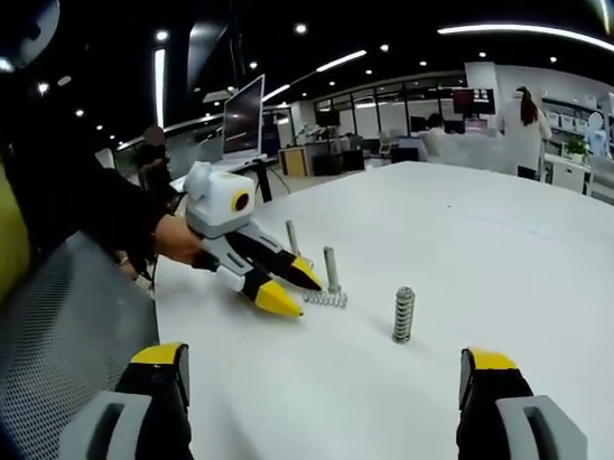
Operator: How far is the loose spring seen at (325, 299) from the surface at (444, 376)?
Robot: about 0.160 m
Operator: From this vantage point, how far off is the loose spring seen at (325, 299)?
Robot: about 0.269 m
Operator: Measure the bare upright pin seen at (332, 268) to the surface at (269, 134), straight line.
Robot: about 6.253 m
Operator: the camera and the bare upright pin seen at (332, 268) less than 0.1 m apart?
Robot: no
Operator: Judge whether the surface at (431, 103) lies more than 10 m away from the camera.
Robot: no
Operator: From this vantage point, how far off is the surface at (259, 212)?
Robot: about 0.671 m
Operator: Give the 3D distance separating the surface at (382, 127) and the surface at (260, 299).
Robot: about 6.344 m
